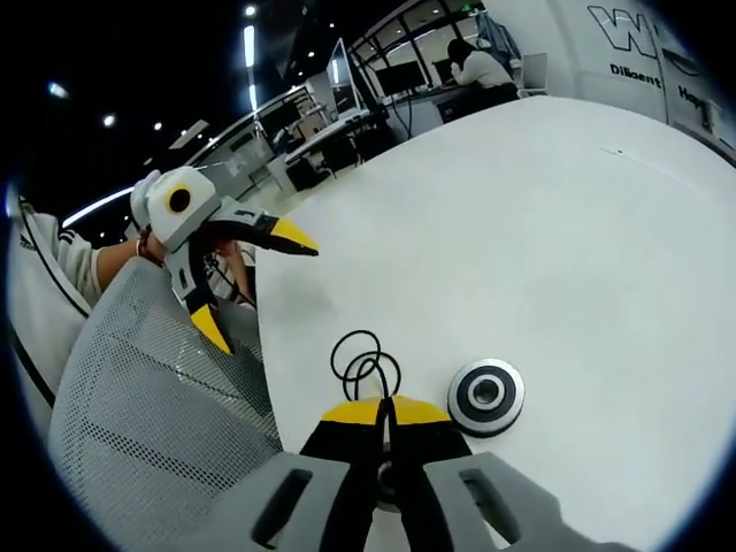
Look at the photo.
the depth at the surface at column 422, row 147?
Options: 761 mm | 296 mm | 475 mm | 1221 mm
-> 475 mm
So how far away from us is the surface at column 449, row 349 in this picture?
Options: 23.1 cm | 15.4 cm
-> 15.4 cm
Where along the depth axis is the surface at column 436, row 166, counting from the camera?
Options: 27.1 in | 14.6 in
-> 14.6 in
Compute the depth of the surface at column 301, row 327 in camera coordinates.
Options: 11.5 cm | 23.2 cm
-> 23.2 cm
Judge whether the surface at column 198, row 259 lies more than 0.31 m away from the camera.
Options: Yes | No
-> No
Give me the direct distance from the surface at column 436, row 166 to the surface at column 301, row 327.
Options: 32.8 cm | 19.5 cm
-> 32.8 cm
